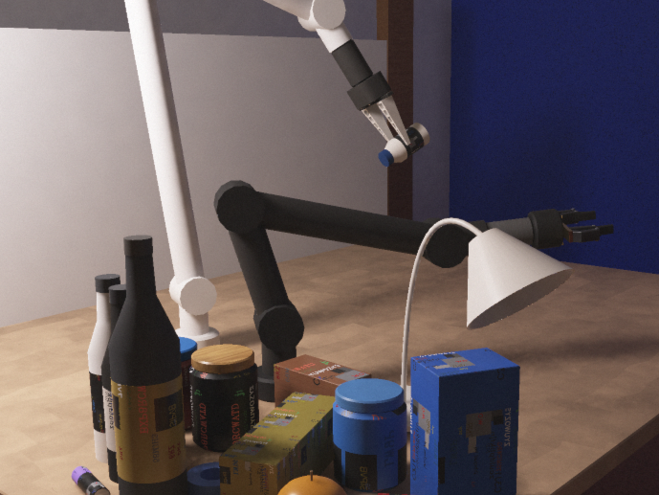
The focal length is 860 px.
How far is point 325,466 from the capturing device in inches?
40.74

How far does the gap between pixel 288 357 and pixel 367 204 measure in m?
1.270

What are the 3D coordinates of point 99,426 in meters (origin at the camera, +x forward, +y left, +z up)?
(1.053, 0.283, -0.220)

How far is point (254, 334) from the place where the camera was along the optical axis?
5.246 ft

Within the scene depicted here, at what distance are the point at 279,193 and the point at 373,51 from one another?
529 mm

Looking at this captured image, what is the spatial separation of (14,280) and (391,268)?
0.902 metres

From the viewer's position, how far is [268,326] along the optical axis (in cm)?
123.4

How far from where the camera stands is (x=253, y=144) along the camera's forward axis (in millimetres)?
2126

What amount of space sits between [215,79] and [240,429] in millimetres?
1128

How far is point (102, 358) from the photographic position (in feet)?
3.386

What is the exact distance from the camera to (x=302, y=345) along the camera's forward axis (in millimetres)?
1530

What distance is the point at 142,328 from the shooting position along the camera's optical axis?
894mm

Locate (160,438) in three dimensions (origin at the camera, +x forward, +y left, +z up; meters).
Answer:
(0.911, 0.180, -0.203)

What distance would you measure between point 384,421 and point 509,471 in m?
0.145

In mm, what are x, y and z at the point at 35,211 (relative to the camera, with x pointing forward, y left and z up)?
(1703, 584, 72)

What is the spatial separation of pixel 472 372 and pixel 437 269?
1.277 meters

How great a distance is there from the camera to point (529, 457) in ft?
3.487

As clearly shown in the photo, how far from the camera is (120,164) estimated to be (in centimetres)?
184.1
